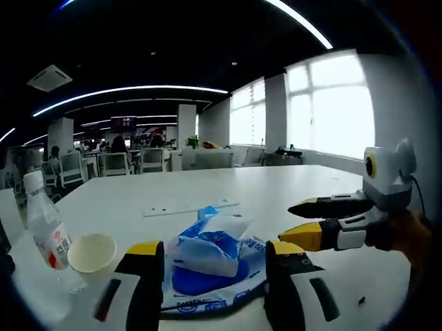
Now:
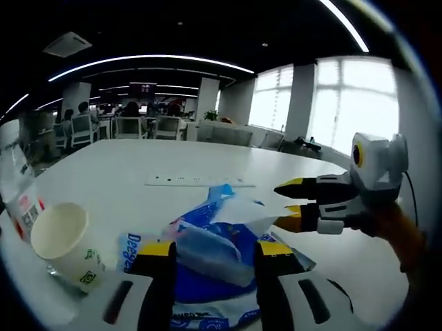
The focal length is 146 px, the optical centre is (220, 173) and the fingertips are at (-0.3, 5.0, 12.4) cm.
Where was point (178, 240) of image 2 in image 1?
[179, 250]
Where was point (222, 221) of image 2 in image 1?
[207, 231]
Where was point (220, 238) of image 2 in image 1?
[206, 242]
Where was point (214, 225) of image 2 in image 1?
[201, 235]
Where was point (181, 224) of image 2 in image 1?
[179, 238]
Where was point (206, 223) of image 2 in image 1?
[196, 235]
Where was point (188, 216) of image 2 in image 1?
[184, 233]
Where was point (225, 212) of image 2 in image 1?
[209, 225]
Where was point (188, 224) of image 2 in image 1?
[184, 237]
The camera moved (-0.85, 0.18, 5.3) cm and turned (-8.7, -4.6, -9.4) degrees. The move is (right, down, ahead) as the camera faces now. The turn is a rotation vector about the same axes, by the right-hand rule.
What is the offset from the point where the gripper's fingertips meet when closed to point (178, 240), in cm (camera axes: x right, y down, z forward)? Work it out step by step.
Same point in image 1: (179, 250)
Lens distortion: too large to triangulate
Estimated depth ~ 13.0 cm
Right of the camera ~ -4.1 cm
Down from the camera ~ 6.6 cm
From the fingertips = (right, down, depth) - fingertips = (-4.1, 6.6, 13.0) - (-0.3, 5.0, 12.4) = (-3.8, 1.6, 0.6) cm
Between the fingers? maybe
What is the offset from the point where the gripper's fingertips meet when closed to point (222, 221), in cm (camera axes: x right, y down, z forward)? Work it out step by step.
Same point in image 1: (207, 231)
Lens distortion: too large to triangulate
Estimated depth ~ 13.4 cm
Right of the camera = (x - centre x) * depth / focal length = (222 - 220) * 13.4 / 146 = 0.2 cm
Down from the camera = (y - centre y) * depth / focal length = (221 - 173) * 13.4 / 146 = 4.4 cm
From the fingertips = (right, down, depth) - fingertips = (0.2, 4.4, 13.4) - (-0.3, 5.0, 12.4) = (0.5, -0.6, 1.0) cm
Between the fingers? maybe
